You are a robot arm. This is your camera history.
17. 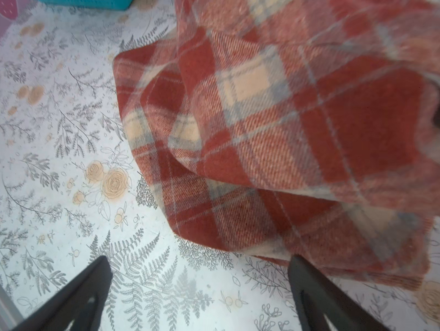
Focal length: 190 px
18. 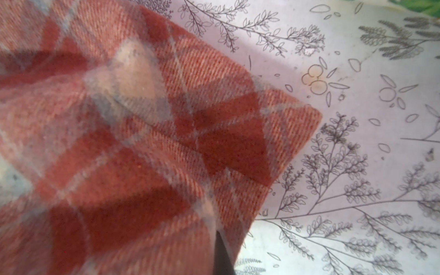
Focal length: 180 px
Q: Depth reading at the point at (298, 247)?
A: Somewhere near 128 millimeters.
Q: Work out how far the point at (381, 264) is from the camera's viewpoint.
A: Looks like 122 millimeters.
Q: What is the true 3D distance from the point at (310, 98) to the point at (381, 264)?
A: approx 105 millimeters
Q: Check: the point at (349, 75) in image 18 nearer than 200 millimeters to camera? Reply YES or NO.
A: YES
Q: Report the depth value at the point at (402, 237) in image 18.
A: 120 millimeters or so.
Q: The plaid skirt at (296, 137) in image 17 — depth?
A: It's about 111 millimeters away.
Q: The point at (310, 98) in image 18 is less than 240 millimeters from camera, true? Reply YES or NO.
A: YES
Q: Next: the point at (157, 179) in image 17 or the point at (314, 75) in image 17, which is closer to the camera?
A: The point at (314, 75) in image 17 sits closer.
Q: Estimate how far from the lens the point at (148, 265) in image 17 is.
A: Looks like 198 millimeters.
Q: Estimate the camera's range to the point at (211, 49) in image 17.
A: Its depth is about 142 millimeters.
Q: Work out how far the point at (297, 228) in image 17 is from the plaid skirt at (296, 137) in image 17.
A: I'd say 71 millimeters.
